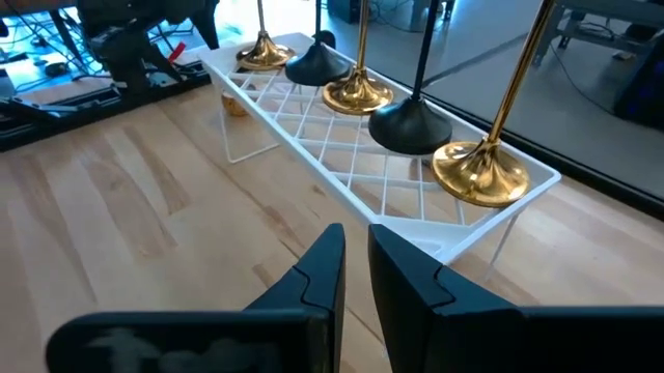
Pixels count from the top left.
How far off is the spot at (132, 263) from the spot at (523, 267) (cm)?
41.3 centimeters.
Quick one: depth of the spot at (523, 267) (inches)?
14.0 inches.
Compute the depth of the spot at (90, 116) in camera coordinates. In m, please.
0.548 meters.
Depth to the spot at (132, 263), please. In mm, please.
356 millimeters.
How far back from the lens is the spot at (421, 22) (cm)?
334.2 centimeters.
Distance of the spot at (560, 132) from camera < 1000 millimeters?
No.
